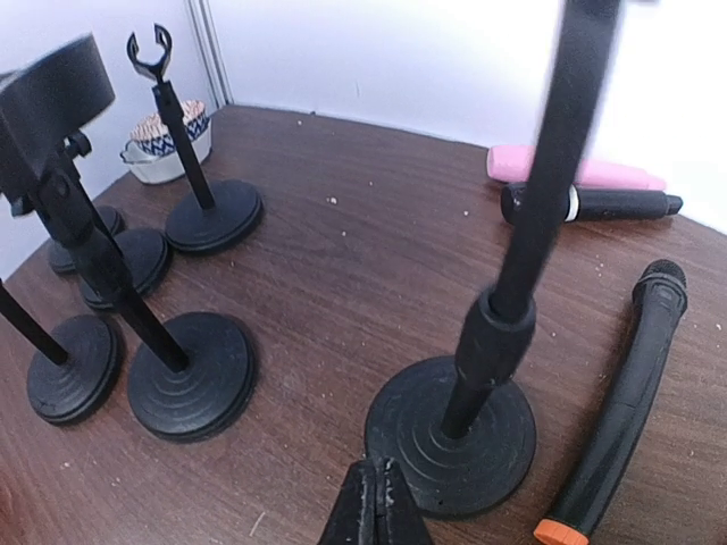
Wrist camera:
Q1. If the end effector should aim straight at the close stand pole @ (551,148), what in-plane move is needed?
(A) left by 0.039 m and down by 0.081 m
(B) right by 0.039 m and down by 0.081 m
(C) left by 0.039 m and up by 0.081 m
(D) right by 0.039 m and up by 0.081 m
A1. D

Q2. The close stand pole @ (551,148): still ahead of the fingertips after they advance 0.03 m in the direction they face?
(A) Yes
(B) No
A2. B

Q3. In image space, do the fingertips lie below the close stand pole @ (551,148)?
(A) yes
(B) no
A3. A

